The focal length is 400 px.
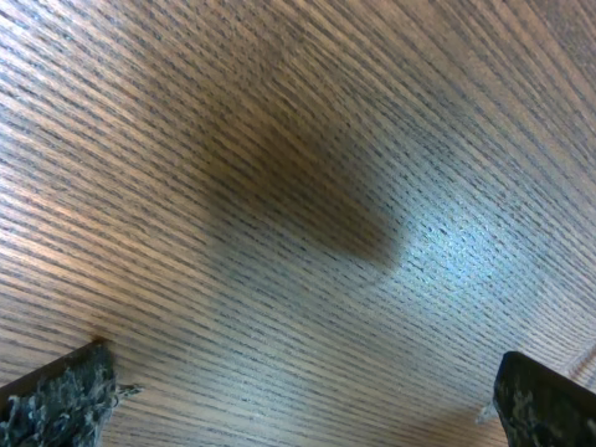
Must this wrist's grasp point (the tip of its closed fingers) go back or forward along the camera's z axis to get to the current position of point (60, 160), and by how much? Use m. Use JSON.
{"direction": "back", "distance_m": 0.020}

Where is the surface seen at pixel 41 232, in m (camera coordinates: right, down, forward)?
(-0.050, 0.002, 0.080)

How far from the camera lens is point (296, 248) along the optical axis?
0.318ft

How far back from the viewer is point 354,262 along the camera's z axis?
0.339 ft

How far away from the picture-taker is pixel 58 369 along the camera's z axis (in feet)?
0.25

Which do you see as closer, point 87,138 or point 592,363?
point 87,138

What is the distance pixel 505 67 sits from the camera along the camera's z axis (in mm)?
87

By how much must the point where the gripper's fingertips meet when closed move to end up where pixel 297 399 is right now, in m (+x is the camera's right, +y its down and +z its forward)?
(-0.002, 0.020, 0.029)

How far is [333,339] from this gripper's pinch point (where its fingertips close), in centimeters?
2.2

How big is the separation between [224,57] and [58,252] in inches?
2.02

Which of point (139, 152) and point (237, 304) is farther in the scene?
point (237, 304)

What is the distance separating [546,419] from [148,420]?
98 mm

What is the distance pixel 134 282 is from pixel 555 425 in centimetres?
8.9

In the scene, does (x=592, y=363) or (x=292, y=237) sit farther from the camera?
(x=592, y=363)

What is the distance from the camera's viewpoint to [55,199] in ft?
0.26

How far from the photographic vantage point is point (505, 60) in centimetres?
8.7

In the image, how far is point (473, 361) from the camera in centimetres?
13.8

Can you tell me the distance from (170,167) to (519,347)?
13.3 cm

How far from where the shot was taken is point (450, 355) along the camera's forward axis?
133 mm

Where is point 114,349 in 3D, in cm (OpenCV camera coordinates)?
(-4.4, 3.0, 9.8)

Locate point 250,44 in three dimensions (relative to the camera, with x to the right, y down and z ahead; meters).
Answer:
(-0.009, -0.032, 0.073)

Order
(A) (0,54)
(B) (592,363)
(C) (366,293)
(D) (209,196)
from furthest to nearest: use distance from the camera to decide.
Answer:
(B) (592,363), (C) (366,293), (D) (209,196), (A) (0,54)

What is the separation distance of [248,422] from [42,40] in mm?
111

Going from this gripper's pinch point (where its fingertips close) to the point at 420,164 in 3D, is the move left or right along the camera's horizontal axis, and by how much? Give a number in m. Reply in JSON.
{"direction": "right", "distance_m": 0.027}

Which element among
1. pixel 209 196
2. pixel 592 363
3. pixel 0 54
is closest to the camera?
pixel 0 54

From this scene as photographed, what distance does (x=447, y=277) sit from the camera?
0.12 metres
